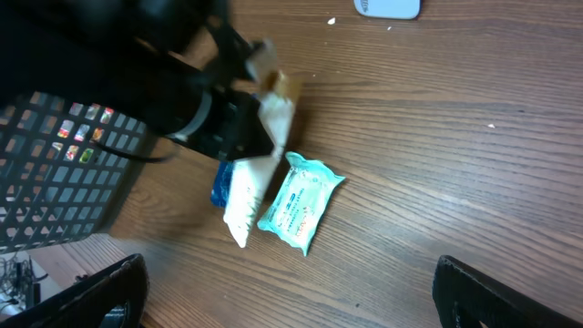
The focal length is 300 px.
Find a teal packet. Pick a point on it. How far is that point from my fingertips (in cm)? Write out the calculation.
Where the fingertips would meet: pixel (288, 271), depth ≈ 9.5 cm
Teal packet: pixel (290, 219), depth ≈ 39.6 cm
Forward = object depth - fingertip depth = 39.6 - 9.5 = 30.1 cm
Right of the fingertips ≈ 0.2 cm
Down from the fingertips ≈ 4.1 cm
Straight-line distance = √(forward² + right² + down²) = √(30.1² + 0.2² + 4.1²) = 30.4 cm
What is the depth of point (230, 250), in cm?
45.7
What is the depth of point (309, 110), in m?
0.442
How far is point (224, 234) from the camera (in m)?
0.467
